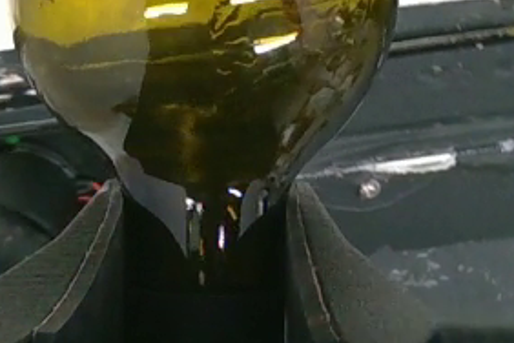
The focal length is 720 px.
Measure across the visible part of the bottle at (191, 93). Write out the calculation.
True size ≈ 5.4 cm
Edges: (41, 93), (361, 93)
Size in pixels = 361 − 41 = 320 px
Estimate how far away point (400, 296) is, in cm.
8.7
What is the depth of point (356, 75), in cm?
11.8
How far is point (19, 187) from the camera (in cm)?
33.0
